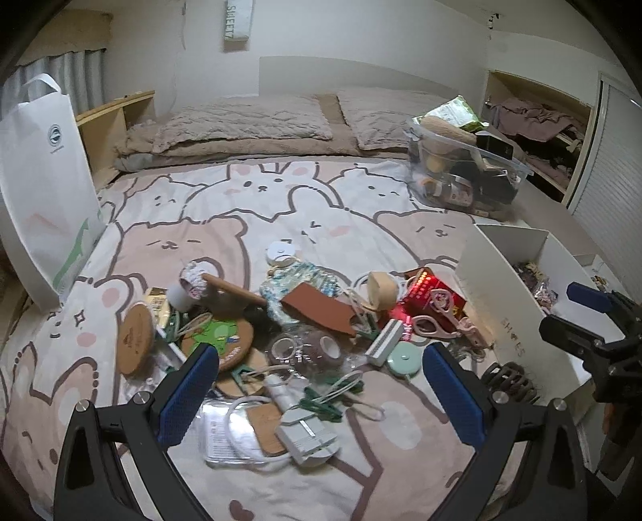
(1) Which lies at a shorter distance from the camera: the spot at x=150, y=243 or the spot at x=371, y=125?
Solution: The spot at x=150, y=243
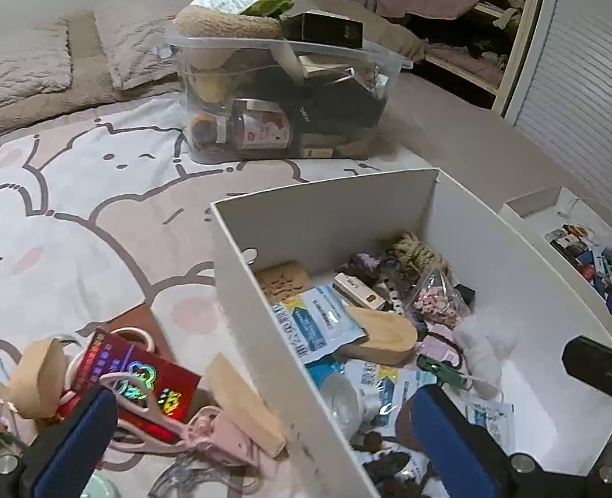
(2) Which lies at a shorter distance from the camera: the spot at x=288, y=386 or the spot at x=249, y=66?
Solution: The spot at x=288, y=386
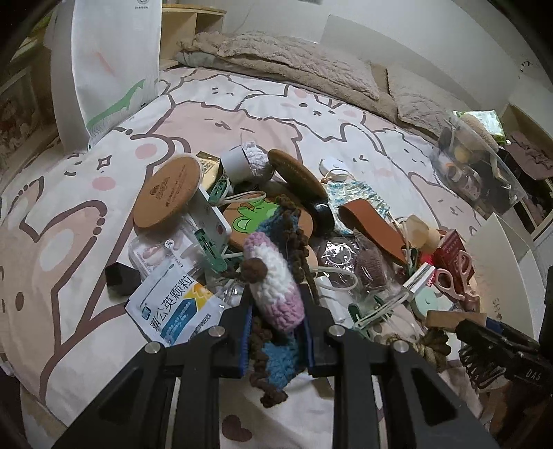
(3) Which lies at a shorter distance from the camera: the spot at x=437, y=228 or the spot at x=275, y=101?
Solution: The spot at x=437, y=228
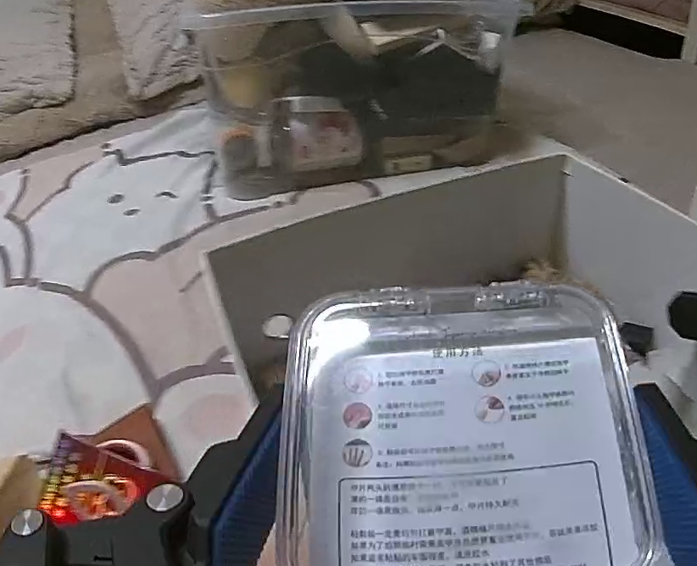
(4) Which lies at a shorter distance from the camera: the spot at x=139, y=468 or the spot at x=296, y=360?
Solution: The spot at x=296, y=360
